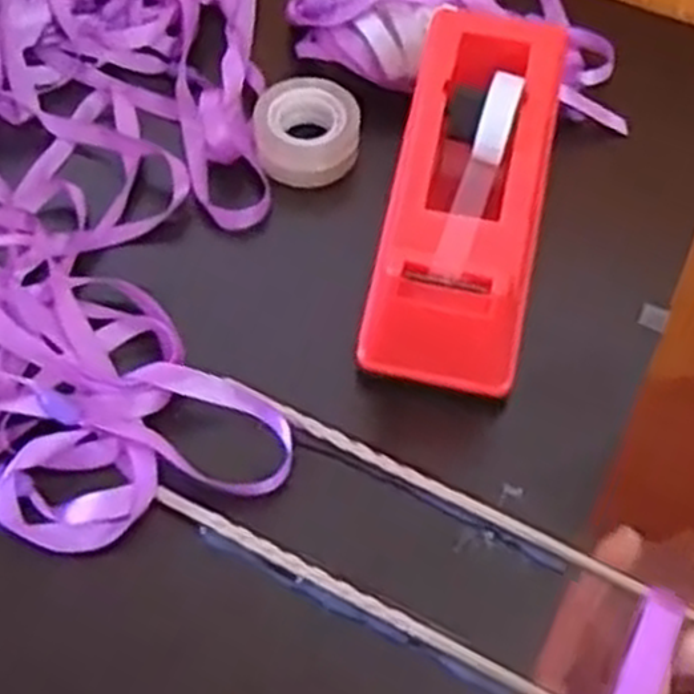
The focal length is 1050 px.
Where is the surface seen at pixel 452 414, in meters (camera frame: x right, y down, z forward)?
(0.042, 0.025, 0.422)

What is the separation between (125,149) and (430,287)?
0.596 feet

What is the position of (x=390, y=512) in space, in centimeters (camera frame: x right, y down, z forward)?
(1.6, 5.8, 39.5)

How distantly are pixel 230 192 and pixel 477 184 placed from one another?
136 millimetres

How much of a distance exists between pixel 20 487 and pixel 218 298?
125 mm

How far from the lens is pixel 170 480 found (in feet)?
1.288

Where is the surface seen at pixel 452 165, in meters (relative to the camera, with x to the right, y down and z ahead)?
(0.041, -0.072, 0.404)

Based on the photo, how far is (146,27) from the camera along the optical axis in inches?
19.58

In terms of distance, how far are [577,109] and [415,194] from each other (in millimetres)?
122

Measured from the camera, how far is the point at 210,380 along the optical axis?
405 millimetres

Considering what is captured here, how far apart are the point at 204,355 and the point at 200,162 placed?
0.088m

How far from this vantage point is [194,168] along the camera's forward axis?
47.4cm

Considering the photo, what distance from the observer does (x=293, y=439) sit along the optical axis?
15.72 inches

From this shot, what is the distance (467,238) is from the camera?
1.225ft

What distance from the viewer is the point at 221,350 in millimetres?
472

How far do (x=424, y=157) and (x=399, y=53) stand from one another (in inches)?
3.46

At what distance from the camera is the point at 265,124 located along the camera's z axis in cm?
46.9

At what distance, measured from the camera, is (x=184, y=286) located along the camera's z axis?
18.46 inches
